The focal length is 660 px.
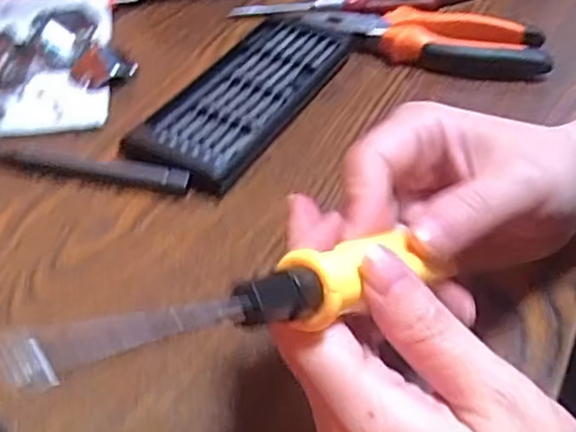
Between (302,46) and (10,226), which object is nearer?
(10,226)

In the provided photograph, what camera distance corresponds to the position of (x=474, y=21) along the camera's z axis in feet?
1.42

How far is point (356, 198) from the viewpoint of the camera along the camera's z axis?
20.9 centimetres

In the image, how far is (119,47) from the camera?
417 mm

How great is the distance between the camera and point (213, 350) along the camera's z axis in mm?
270

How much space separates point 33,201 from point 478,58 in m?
0.28

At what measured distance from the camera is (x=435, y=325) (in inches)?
6.68

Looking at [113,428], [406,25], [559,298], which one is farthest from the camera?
[406,25]

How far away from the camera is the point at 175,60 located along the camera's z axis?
42.2cm

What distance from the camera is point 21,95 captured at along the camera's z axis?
1.264ft

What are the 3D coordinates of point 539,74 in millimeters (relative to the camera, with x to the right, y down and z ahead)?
(159, -89, 417)

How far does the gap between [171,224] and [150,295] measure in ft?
0.14

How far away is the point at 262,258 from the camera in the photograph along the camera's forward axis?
30.7 centimetres

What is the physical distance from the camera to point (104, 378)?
260 mm

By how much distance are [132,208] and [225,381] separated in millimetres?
109

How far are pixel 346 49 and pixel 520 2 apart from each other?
0.18 meters

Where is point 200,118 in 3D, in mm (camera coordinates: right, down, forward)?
(-47, -53, 357)

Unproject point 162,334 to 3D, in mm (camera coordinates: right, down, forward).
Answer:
(-52, 49, 276)

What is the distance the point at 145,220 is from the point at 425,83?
20.1cm

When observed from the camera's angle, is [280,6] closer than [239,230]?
No

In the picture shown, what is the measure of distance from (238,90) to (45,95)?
113mm

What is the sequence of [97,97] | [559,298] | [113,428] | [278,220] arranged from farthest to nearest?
1. [97,97]
2. [278,220]
3. [559,298]
4. [113,428]

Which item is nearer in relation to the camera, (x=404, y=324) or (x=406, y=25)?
(x=404, y=324)
